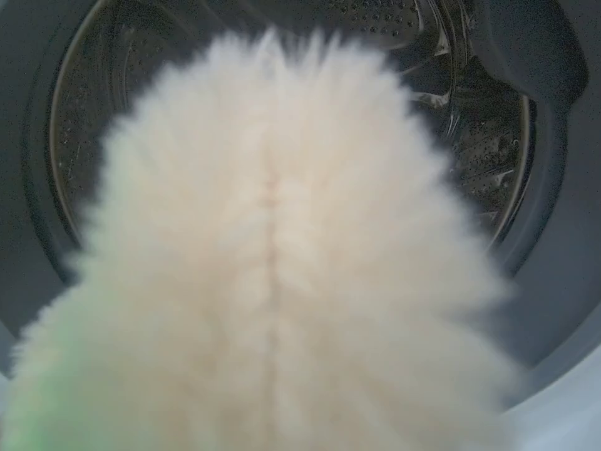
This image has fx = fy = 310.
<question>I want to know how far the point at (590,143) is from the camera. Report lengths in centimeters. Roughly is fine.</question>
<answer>14 centimeters</answer>
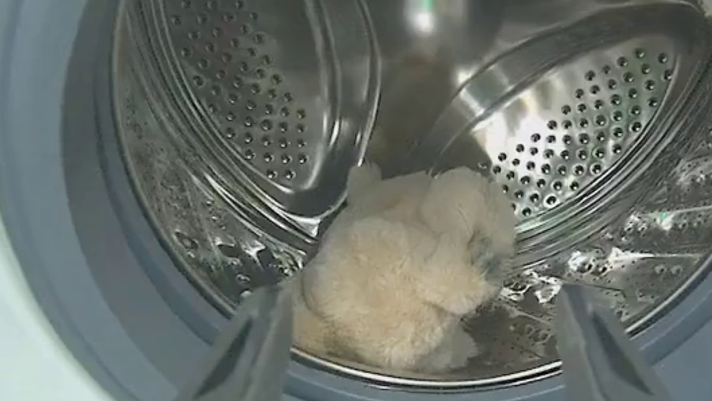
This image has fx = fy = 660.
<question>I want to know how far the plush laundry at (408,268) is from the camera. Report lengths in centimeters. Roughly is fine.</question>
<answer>42 centimeters</answer>
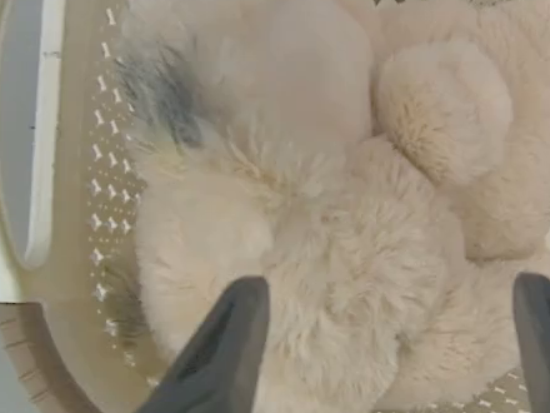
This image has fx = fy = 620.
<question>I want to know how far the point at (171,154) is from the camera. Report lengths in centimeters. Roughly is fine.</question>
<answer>15 centimeters</answer>
